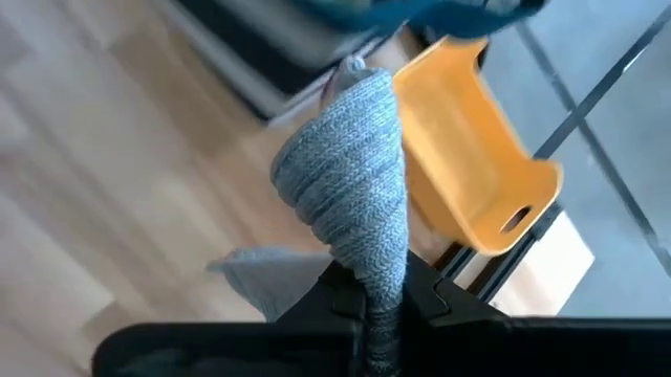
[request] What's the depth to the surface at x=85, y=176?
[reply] 0.302 metres.
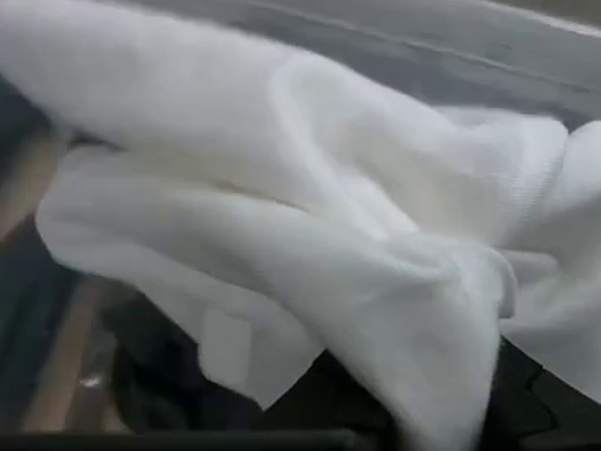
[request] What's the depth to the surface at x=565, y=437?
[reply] 0.052 metres.
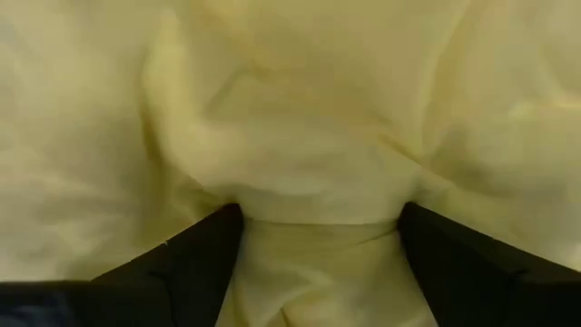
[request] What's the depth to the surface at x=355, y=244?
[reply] 0.097 metres.
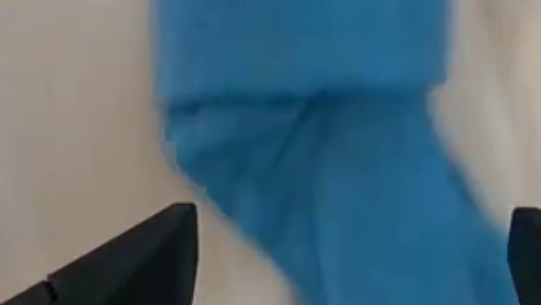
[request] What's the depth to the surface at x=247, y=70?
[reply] 0.140 metres.
